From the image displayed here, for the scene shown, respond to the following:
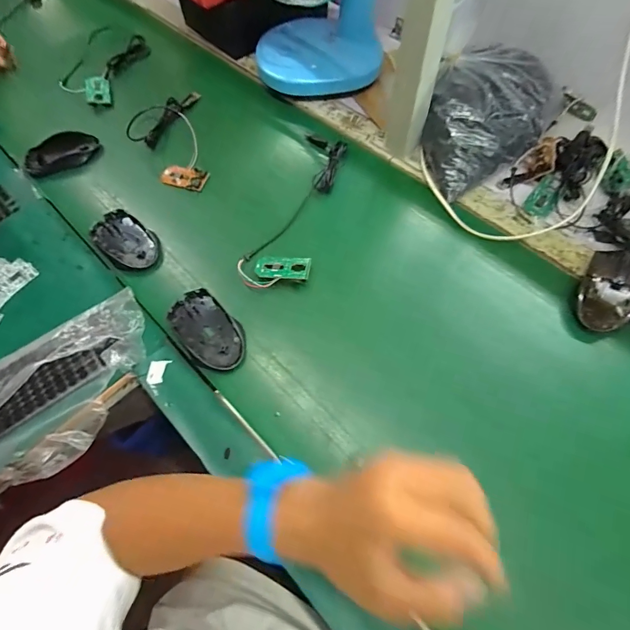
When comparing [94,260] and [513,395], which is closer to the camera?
[94,260]

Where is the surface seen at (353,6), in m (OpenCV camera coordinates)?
(0.063, -0.496, 0.599)

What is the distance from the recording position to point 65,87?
0.69 meters

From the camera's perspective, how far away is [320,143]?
58.3 cm

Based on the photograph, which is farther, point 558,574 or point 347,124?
point 347,124

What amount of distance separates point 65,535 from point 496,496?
0.56 metres

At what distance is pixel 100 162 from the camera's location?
0.60 meters

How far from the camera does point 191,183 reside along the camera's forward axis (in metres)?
0.56

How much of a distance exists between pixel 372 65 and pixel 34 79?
66.0 centimetres

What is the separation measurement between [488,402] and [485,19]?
2.267ft

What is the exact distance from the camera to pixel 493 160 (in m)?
0.50

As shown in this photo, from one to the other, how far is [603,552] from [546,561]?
80 mm

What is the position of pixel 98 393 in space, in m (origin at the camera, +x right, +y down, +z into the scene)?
(-0.240, 0.087, 0.411)

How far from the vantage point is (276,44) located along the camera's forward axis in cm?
63.9

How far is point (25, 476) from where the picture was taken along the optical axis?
0.39m

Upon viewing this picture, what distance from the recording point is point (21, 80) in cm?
73.6

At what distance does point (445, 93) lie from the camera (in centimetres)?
50.7

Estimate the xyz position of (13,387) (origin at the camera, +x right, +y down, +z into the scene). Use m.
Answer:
(-0.329, 0.079, 0.406)

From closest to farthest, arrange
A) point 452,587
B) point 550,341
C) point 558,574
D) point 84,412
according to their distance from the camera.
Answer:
1. point 452,587
2. point 84,412
3. point 558,574
4. point 550,341

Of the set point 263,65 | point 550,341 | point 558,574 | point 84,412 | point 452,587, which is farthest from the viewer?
point 263,65

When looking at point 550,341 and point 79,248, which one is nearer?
point 79,248

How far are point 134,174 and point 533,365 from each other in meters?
0.70

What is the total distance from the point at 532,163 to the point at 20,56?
39.00 inches
